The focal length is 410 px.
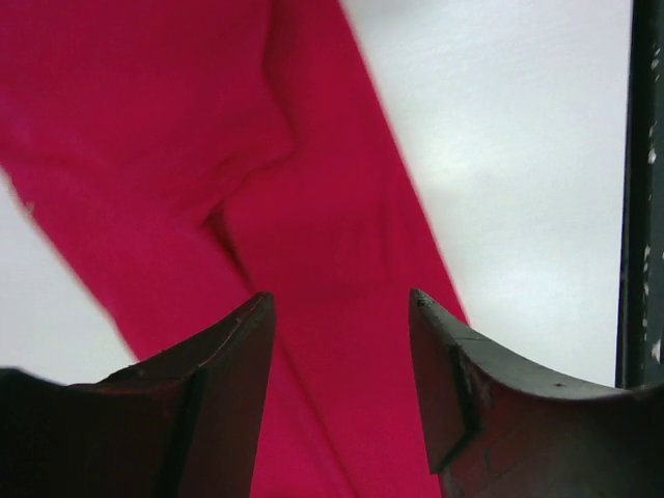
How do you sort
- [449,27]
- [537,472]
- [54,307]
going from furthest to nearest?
[54,307] > [449,27] > [537,472]

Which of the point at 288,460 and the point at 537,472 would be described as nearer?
the point at 537,472

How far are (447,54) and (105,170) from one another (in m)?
0.20

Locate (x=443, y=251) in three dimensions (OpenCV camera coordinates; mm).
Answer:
(63, 1, 239)

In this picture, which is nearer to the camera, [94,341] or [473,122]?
[473,122]

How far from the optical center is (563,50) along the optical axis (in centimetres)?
20.3

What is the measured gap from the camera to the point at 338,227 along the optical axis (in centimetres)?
23.1

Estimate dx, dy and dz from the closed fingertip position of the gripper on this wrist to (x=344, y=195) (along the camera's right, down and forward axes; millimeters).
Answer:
(3, -49, 76)

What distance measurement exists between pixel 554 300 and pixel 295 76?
0.20 m

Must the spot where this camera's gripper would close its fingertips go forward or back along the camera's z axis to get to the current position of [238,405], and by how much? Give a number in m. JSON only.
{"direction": "back", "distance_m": 0.051}

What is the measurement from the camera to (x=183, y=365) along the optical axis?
8.0cm

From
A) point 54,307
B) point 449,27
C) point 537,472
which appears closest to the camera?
point 537,472

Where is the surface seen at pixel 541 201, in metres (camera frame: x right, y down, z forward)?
(0.115, -0.027, 0.227)

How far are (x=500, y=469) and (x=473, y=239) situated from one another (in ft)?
0.60

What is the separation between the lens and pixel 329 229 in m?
0.23

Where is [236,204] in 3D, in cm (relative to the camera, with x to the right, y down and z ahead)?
(-5.8, -2.6, 23.2)

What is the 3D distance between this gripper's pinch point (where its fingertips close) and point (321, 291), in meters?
0.10

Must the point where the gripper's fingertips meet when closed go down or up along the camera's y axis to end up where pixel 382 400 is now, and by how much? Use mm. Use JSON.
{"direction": "down", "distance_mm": 81}

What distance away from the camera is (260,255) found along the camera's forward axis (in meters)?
0.24

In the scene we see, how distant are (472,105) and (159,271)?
0.677 feet

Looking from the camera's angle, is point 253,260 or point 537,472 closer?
point 537,472

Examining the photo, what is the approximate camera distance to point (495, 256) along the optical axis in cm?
23.8

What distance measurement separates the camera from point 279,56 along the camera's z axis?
0.681 ft

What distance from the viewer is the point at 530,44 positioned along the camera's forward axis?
203 mm

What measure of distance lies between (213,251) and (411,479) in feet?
0.69

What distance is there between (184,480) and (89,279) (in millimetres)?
228

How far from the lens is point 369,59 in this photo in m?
0.21
